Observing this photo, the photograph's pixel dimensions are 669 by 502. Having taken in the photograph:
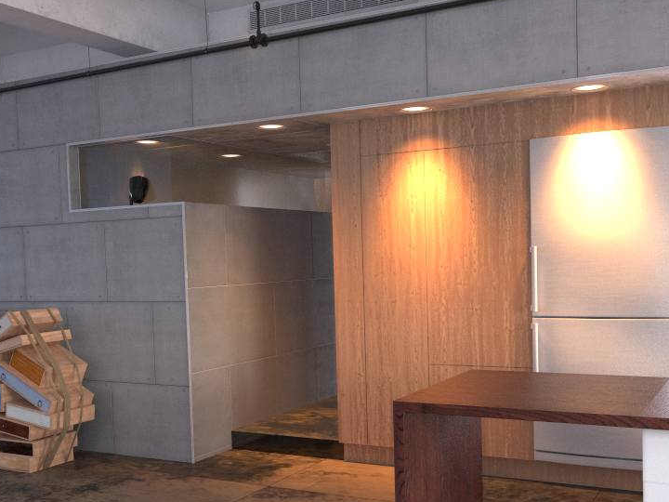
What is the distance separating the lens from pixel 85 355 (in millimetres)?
7237

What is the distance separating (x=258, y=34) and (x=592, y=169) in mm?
2603

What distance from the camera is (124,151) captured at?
713 cm

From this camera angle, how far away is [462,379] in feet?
14.8

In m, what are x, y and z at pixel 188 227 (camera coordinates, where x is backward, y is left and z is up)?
(-6.74, 1.20, 0.19)

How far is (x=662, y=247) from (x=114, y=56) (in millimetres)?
5640

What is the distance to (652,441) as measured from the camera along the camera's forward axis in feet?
11.3

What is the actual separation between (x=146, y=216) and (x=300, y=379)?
7.90 feet

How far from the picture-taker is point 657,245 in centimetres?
539

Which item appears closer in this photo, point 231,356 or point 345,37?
point 345,37

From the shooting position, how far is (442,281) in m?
6.15

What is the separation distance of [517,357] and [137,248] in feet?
10.7

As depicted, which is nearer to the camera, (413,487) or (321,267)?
(413,487)

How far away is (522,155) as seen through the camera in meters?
5.86

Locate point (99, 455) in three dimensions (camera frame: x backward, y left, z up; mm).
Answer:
(-7027, 2033, -1774)

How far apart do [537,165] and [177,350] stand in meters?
3.20

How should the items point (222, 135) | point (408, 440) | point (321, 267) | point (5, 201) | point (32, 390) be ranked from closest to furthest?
point (408, 440), point (32, 390), point (222, 135), point (5, 201), point (321, 267)

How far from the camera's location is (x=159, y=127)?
22.3 ft

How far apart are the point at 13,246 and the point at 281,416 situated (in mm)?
2954

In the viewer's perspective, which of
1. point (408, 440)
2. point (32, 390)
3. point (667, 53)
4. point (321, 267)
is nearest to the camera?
point (408, 440)

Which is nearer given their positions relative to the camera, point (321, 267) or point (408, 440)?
point (408, 440)

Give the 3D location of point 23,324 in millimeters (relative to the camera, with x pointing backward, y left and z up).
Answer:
(-6631, 2516, -598)

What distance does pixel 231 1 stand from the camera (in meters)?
7.52
